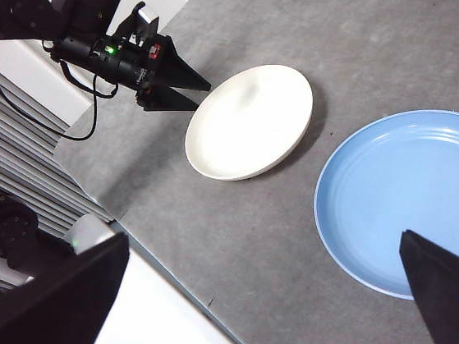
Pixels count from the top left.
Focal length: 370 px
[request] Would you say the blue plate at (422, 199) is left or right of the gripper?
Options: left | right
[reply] right
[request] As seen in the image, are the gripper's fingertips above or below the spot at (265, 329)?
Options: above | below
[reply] above
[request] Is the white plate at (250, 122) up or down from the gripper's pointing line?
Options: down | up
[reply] down
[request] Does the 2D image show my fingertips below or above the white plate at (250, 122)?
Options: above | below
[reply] below
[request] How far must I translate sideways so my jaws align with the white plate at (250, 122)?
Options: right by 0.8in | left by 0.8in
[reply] left by 0.8in
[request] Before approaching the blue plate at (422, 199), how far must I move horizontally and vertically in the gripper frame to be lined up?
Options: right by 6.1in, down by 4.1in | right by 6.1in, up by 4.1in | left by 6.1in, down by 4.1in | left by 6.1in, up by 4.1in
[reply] right by 6.1in, down by 4.1in
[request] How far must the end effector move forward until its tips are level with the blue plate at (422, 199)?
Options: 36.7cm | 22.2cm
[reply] 22.2cm
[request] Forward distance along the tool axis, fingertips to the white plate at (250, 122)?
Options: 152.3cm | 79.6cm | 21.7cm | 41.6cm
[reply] 41.6cm
